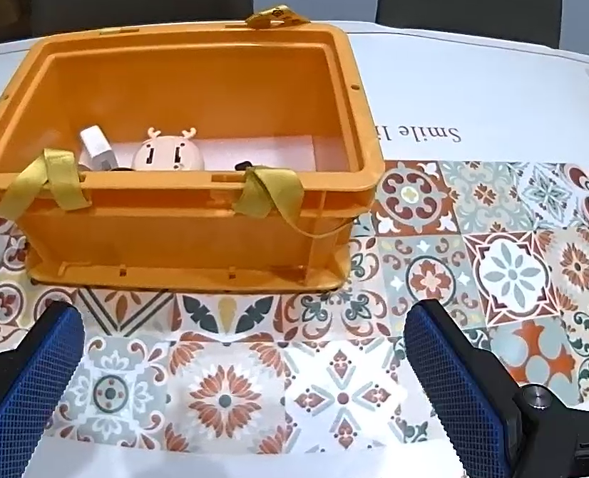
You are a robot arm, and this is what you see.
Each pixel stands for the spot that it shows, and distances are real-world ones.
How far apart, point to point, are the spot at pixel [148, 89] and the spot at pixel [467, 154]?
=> 36.5 centimeters
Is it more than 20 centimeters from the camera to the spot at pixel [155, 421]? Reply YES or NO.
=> YES
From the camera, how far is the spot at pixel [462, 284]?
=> 39.4 centimeters
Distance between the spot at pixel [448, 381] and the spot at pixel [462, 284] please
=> 32.1 centimeters
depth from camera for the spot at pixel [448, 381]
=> 9.7 centimeters
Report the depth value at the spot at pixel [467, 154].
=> 49.1 centimeters
